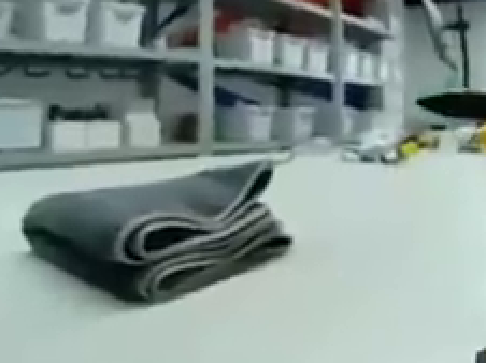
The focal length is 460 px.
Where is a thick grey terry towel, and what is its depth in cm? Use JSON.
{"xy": [155, 241], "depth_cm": 30.3}
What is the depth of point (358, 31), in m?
4.698
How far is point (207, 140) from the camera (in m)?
2.914
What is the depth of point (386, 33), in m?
4.774
